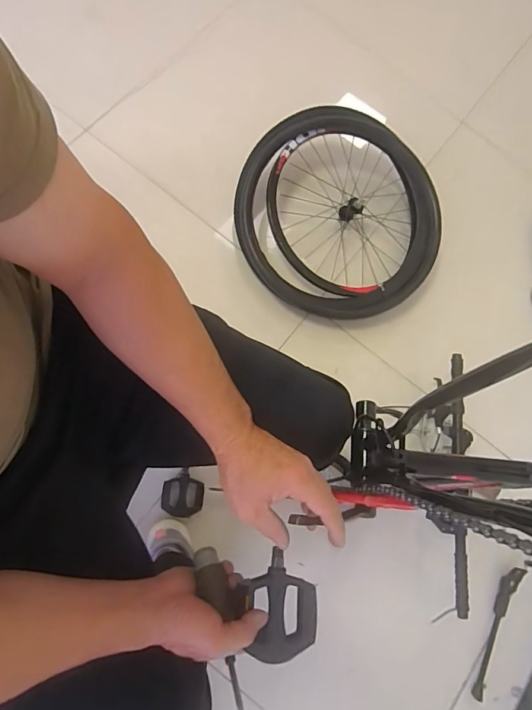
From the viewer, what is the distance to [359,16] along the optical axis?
1517 millimetres

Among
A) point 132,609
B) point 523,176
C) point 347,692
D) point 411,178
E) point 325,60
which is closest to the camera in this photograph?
point 132,609

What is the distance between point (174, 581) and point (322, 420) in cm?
25.2

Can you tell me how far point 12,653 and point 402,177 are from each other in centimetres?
121.0

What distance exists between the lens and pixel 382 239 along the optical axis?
1.163 metres

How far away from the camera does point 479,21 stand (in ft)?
4.808

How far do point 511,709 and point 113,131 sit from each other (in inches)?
67.35

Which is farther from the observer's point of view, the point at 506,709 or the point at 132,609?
the point at 506,709

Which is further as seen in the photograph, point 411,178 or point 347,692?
point 411,178

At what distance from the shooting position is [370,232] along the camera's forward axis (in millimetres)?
1169

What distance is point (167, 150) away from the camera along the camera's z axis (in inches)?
47.84

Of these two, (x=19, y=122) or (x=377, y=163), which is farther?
(x=377, y=163)

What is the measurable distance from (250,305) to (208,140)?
53.9 centimetres

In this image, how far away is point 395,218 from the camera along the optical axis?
1164mm

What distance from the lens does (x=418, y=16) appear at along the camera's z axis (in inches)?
58.86

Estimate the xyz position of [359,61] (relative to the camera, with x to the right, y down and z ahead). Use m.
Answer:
(0.329, -1.033, 1.458)

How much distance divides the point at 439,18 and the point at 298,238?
1.135 meters

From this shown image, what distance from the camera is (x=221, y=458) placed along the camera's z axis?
0.420m

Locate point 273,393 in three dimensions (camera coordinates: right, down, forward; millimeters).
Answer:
(10, 50, 543)

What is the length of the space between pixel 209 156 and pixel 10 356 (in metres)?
1.100

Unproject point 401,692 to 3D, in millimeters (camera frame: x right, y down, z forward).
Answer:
(295, 736, 910)

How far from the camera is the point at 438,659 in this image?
0.927 meters

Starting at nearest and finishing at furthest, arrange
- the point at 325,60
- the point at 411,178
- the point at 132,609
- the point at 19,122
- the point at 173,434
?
1. the point at 19,122
2. the point at 132,609
3. the point at 173,434
4. the point at 411,178
5. the point at 325,60
